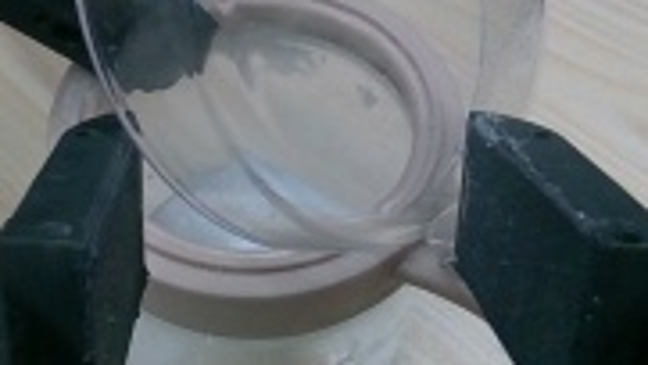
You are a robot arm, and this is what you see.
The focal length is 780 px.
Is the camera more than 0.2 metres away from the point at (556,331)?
No
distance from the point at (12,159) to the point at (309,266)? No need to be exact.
About 0.15 metres
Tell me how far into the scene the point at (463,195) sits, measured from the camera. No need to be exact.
About 0.11 metres
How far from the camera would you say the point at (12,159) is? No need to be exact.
About 0.25 metres
